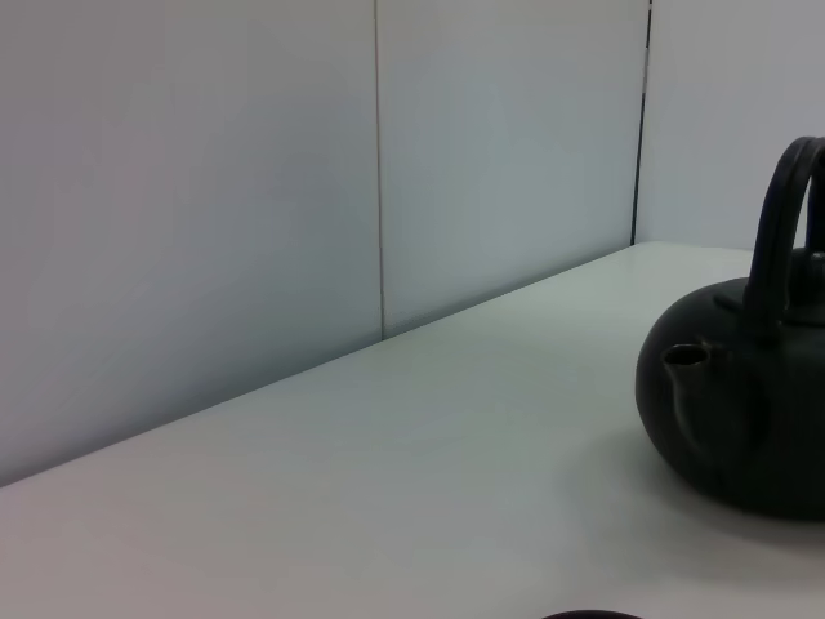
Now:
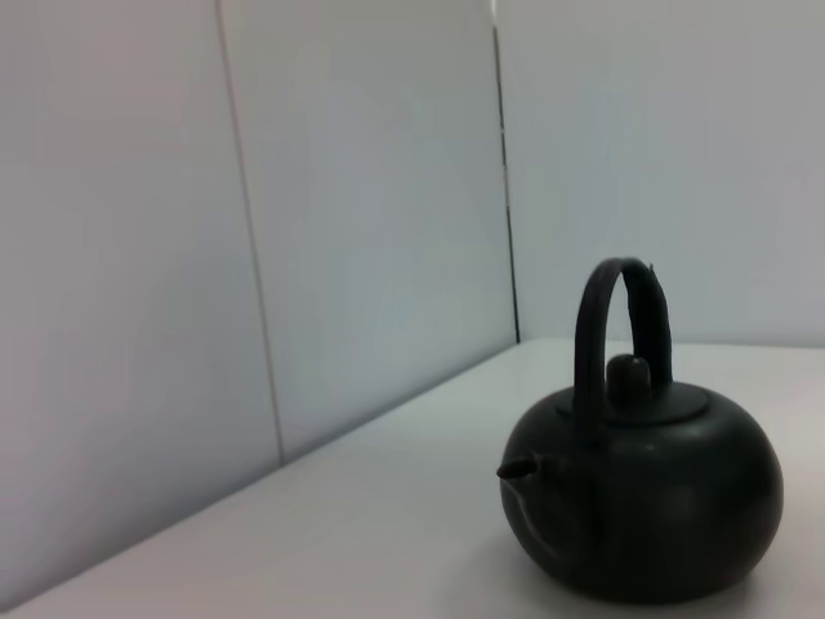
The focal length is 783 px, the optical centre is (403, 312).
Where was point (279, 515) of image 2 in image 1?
[383, 385]
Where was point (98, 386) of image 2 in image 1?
[214, 232]
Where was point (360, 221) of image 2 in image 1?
[488, 90]
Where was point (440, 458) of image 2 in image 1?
[551, 349]
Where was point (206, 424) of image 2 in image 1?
[315, 287]
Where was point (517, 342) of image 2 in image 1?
[632, 244]
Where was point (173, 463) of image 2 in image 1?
[280, 321]
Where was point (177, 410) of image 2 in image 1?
[288, 268]
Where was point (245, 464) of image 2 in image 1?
[349, 333]
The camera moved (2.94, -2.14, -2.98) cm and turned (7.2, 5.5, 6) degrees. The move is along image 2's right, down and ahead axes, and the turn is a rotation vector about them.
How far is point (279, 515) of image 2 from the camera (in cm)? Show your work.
Same point in image 1: (383, 385)
Lens distortion: small
With the camera's turn undone = (383, 385) rotated by (-7.2, -5.5, -6) degrees = (319, 492)
Parallax in x = 319 - 279 = 40 px
Pixels from centre = 319 - 403 = -84 px
Depth = (focal length * move right - pixels from centre * move ahead) / parallax = (783 * 2.94 - (-84) * (-2.98)) / 40 = (2302.02 - 250.32) / 40 = 2051.7 / 40 = 51.3 cm
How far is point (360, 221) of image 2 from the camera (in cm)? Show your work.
Same point in image 1: (488, 90)
Lens distortion: small
With the camera's turn undone = (488, 90) rotated by (-7.2, -5.5, -6) degrees = (393, 190)
Parallax in x = 393 - 360 = 33 px
Pixels from centre = 393 - 403 = -10 px
Depth = (focal length * move right - pixels from centre * move ahead) / parallax = (783 * 2.94 - (-10) * (-2.98)) / 33 = (2302.02 - 29.8) / 33 = 2272.22 / 33 = 68.9 cm
